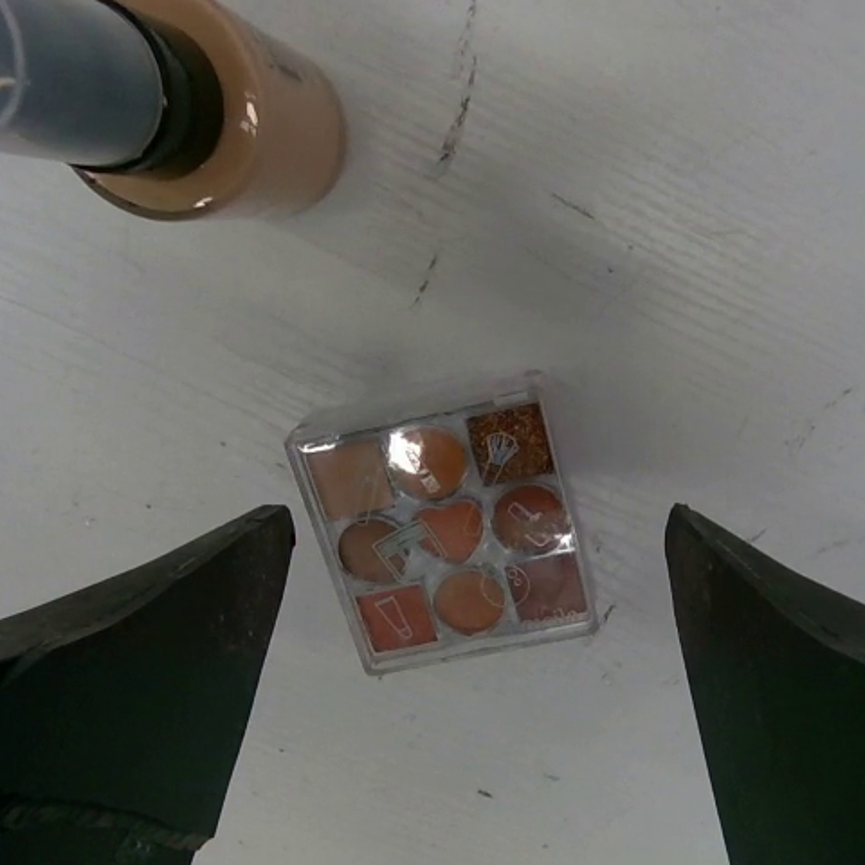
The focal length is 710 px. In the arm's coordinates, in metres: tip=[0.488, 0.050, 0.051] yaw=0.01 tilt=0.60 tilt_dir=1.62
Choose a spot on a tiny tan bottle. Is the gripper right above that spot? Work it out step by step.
Tiny tan bottle: at (184, 116)
Going straight down, the gripper lands at: (485, 474)
Gap right in the image ≈ -0.039 m
Gap up in the image ≈ 0.074 m
Image right, in the arm's axes = (cos(yaw), sin(yaw)) = (cos(0.01), sin(0.01)) = (1.000, 0.010)
Image up, in the arm's axes = (-sin(yaw), cos(yaw)) = (-0.010, 1.000)
Move = gap right × image right + gap up × image up = -0.039 × (1.000, 0.010) + 0.074 × (-0.010, 1.000) = (-0.040, 0.074) m
New position = tip + move = (0.488, 0.050) + (-0.040, 0.074) = (0.448, 0.124) m
Distance to move = √((-0.040)² + 0.074²) = 0.084 m
Lined up (within 0.02 m)? 0.084 ≥ 0.02, so no
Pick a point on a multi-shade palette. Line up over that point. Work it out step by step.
Multi-shade palette: at (444, 523)
Going straight down, the gripper lands at: (485, 474)
Gap right in the image ≈ -0.010 m
Gap up in the image ≈ -0.014 m
Image right, in the arm's axes = (cos(yaw), sin(yaw)) = (cos(0.01), sin(0.01)) = (1.000, 0.010)
Image up, in the arm's axes = (-sin(yaw), cos(yaw)) = (-0.010, 1.000)
Move = gap right × image right + gap up × image up = -0.010 × (1.000, 0.010) + (-0.014) × (-0.010, 1.000) = (-0.010, -0.014) m
New position = tip + move = (0.488, 0.050) + (-0.010, -0.014) = (0.478, 0.036) m
Distance to move = √((-0.010)² + (-0.014)²) = 0.017 m
Already lined up (within 0.02 m)? 0.017 < 0.02, so yes
